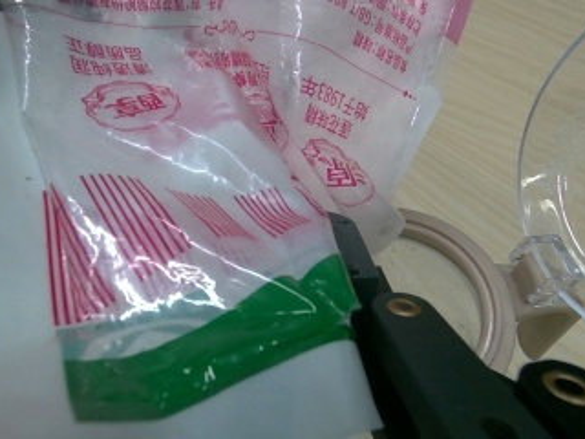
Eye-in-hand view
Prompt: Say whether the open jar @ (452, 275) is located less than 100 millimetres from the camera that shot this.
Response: Nope

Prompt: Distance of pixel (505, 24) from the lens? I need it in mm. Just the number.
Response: 383

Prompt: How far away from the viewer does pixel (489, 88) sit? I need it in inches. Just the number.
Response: 13.1

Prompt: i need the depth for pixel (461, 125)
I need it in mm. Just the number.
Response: 311

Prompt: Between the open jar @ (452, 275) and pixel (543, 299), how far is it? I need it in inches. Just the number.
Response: 1.2

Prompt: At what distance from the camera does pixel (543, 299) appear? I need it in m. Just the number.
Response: 0.129

